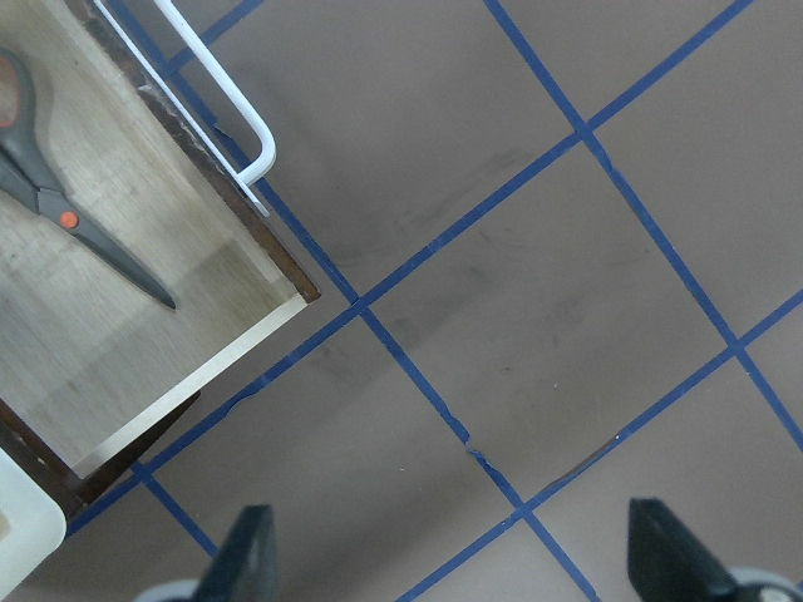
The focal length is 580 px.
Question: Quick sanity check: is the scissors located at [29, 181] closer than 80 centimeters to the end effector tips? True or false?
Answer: true

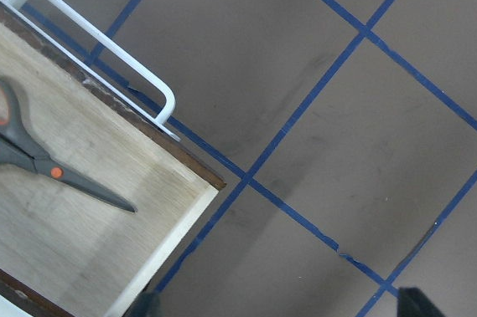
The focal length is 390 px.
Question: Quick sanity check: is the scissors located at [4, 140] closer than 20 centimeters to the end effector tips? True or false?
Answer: false

